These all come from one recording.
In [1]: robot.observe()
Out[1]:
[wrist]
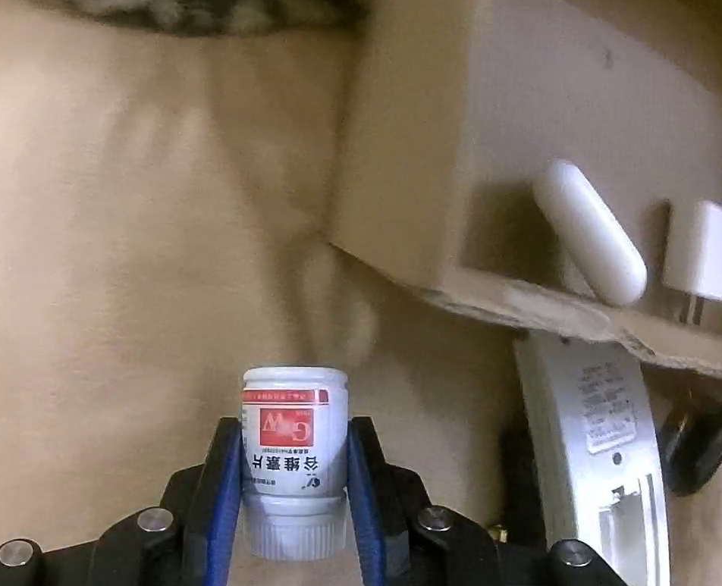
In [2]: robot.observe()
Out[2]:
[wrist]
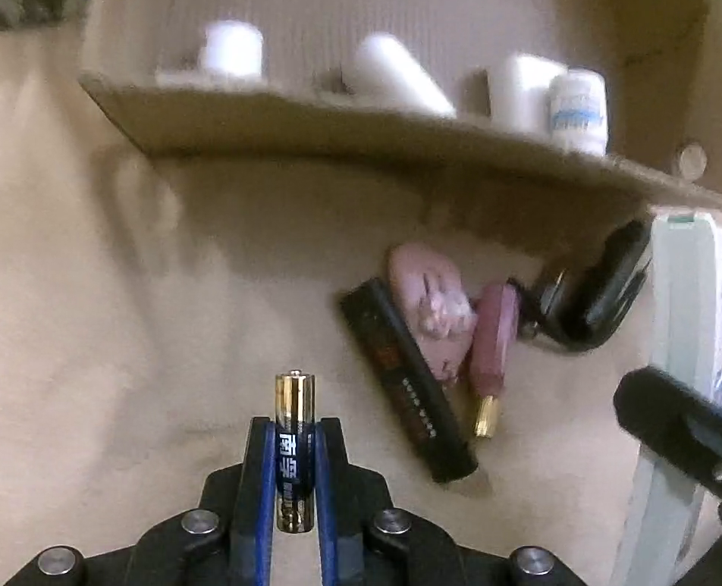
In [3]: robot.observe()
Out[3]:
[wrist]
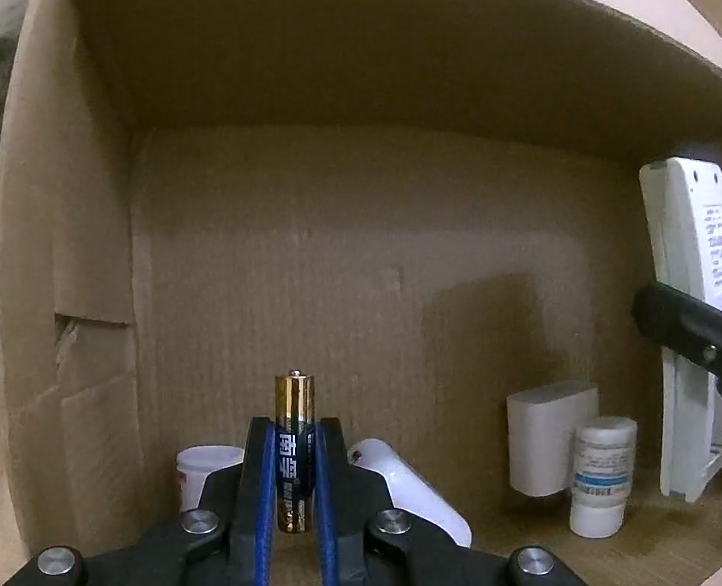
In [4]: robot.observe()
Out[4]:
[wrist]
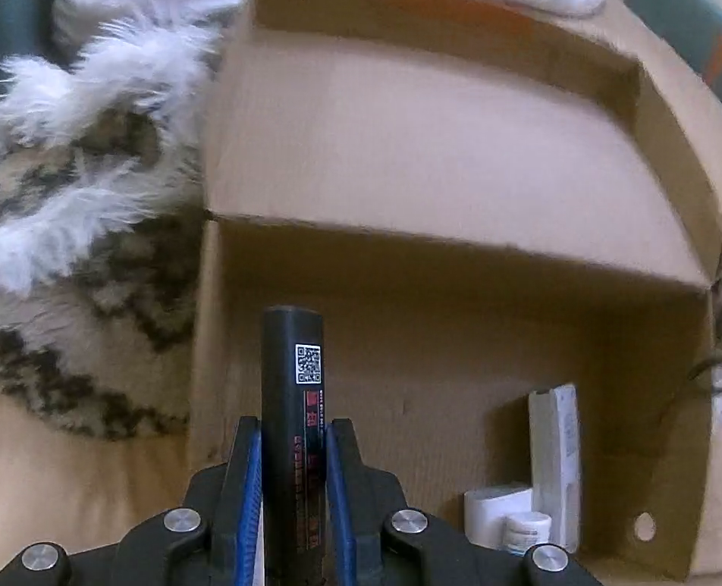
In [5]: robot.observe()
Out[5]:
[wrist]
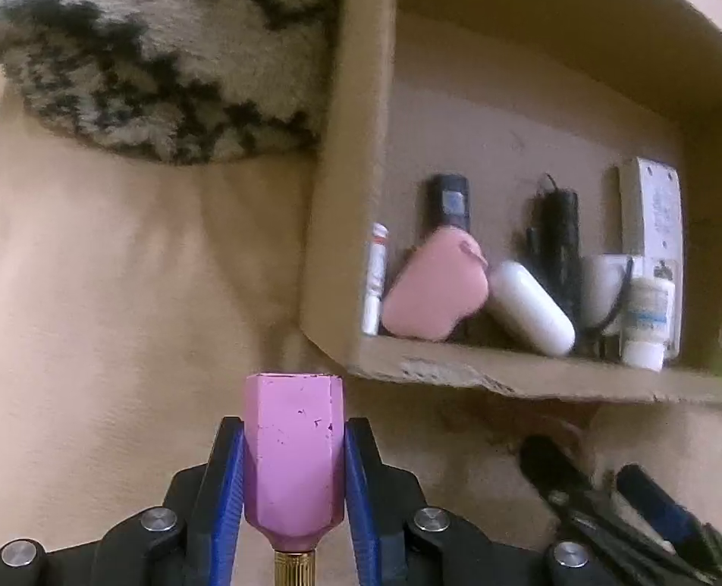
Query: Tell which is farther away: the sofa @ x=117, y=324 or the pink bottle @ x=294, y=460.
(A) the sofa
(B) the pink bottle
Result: (A)
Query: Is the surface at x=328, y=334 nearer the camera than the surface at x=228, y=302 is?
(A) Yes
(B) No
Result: (A)
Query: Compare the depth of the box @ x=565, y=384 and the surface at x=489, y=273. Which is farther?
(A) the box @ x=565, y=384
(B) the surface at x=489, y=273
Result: (B)
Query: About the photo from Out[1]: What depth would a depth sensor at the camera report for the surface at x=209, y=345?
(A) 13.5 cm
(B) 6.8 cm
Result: (A)
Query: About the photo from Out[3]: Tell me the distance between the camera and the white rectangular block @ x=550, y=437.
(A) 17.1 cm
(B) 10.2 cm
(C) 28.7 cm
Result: (A)
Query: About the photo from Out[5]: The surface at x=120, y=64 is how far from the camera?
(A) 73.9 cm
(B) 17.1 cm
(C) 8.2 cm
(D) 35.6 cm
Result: (B)
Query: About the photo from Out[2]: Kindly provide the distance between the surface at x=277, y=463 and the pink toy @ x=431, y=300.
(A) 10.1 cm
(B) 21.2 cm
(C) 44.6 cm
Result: (A)
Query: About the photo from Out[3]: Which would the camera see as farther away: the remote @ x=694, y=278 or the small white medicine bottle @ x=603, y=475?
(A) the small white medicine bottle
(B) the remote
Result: (A)
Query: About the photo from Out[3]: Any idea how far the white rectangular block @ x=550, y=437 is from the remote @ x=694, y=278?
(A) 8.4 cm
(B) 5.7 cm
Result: (A)
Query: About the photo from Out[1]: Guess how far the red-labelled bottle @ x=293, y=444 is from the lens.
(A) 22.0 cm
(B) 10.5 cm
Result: (B)
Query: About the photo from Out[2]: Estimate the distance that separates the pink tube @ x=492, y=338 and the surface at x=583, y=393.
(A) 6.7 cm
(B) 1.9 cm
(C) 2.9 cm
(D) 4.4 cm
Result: (A)
